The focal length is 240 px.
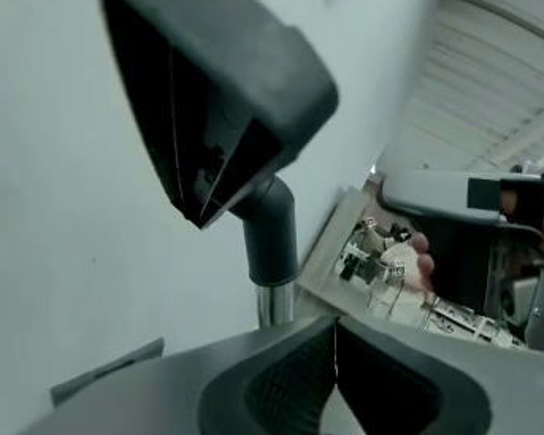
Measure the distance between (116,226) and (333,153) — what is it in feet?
2.508

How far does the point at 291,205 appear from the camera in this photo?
0.163 meters

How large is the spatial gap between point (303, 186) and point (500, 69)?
1982 mm

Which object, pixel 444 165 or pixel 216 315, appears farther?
pixel 444 165

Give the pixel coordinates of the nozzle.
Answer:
(213, 78)

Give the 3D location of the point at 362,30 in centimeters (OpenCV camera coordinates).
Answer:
(22.6, -52.8, 52.7)

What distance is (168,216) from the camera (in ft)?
1.312

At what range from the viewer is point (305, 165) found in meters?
0.734

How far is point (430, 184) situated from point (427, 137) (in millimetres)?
3586

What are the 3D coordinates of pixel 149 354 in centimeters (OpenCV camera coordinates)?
(-29.1, 31.0, 51.1)

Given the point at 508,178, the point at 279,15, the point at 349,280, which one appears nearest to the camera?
the point at 508,178

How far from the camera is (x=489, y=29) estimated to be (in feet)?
2.756

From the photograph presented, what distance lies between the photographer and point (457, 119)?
206.9 cm

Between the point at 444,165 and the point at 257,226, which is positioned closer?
the point at 257,226

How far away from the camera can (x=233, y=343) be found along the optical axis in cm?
8.8

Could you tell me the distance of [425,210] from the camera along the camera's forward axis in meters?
0.111

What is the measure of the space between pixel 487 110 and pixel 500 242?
2651 millimetres

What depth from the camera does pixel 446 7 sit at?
0.952 m
